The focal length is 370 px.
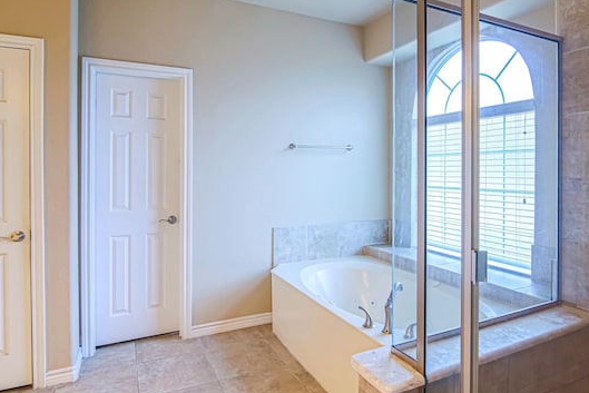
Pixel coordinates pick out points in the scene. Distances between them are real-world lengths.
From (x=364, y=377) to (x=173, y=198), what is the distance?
6.60ft

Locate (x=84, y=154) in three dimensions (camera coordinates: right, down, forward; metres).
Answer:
(-1.41, -0.29, 2.53)

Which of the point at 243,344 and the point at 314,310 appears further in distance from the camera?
the point at 243,344

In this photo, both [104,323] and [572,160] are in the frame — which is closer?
[572,160]

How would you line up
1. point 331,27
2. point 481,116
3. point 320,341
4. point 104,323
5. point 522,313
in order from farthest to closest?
point 331,27 → point 104,323 → point 320,341 → point 522,313 → point 481,116

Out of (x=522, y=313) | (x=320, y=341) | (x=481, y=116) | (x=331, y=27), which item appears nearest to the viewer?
(x=481, y=116)

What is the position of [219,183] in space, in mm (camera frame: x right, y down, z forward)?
(-593, -110, 2982)

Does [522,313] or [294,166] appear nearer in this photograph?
[522,313]

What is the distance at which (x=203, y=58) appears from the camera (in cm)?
287

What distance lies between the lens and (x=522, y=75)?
1.88m

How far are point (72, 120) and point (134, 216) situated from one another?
2.70 feet

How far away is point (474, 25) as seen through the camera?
129 centimetres

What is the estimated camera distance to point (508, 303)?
5.59 feet

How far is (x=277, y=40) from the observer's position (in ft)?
10.2

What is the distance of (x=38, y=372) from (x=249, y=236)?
1570 mm

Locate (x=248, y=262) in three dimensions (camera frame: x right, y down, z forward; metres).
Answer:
(-0.37, 0.54, 3.11)

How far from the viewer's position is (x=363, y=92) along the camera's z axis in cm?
351

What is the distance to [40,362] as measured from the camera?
227 centimetres

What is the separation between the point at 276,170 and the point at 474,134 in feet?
6.64

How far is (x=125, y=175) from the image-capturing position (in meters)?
2.78

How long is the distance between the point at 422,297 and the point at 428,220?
313 mm

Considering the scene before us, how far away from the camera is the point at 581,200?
183 cm

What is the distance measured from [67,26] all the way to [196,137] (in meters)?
1.05
